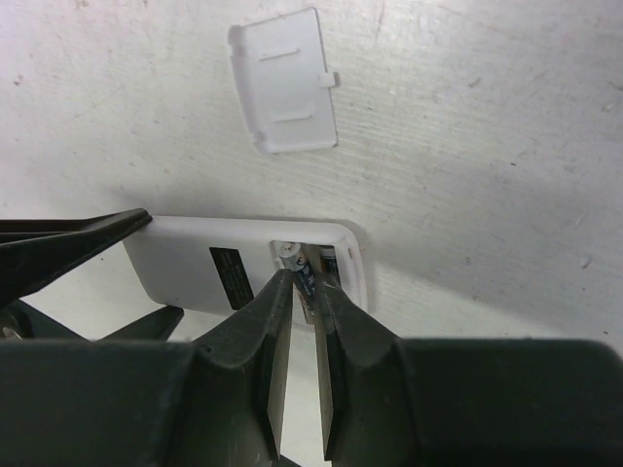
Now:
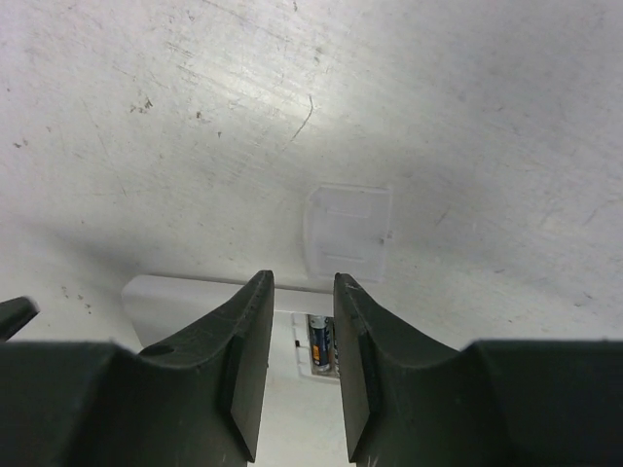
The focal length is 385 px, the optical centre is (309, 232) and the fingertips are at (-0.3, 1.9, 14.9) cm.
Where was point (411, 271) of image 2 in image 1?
[367, 118]
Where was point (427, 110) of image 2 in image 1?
out of view
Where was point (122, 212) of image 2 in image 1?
[98, 130]
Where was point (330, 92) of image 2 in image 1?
out of view
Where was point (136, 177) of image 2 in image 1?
[98, 84]
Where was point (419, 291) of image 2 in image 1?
[383, 146]
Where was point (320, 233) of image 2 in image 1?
[258, 94]
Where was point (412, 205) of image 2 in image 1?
[340, 17]
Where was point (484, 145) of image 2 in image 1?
out of view
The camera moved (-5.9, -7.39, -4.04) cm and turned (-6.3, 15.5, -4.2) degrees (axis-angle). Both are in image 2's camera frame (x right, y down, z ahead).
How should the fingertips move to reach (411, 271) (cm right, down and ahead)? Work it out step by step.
In image 1: (367, 118)
Lens distortion: small
With the camera's turn undone = (367, 118) rotated by (6.3, -15.5, 4.2) degrees = (272, 72)
Disparity in y = 72 - 271 = -199 px
Pixels from centre = 72 - 232 = -160 px
Depth = (focal length × move down - pixels from centre × move ahead) / disparity = (385 × (-7.39) - (-160) × (-4.04)) / (-199) = (-2845.15 - 646.4) / (-199) = -3491.55 / (-199) = 17.5 cm
Right of the camera = (x - centre x) × depth / focal length = (411 - 309) × 17.5 / 385 = 4.6 cm
Down from the camera = (y - centre y) × depth / focal length = (271 - 232) × 17.5 / 385 = 1.8 cm
Offset = (right, down, depth) - fingertips = (4.6, 1.8, 17.5) - (-0.3, 1.9, 14.9) = (4.9, -0.1, 2.6) cm
Between the fingers? no
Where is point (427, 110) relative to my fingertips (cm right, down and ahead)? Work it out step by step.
In image 1: out of view, so can't triangulate
Depth by eye ≈ 13.7 cm
Right of the camera = (x - centre x) × depth / focal length = (427 - 309) × 13.7 / 385 = 4.2 cm
Down from the camera = (y - centre y) × depth / focal length = (110 - 232) × 13.7 / 385 = -4.3 cm
Offset = (right, down, depth) - fingertips = (4.2, -4.3, 13.7) - (-0.3, 1.9, 14.9) = (4.5, -6.2, -1.2) cm
Between the fingers? no
